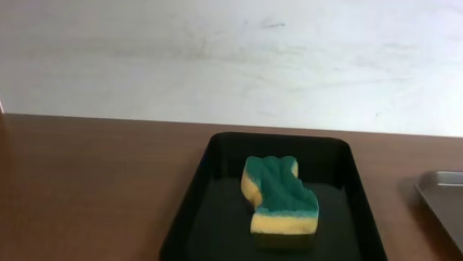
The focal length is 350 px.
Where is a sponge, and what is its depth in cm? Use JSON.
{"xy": [283, 201], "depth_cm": 37.1}
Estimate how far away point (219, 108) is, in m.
0.624
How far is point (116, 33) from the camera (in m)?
0.584
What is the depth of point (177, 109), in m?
0.635
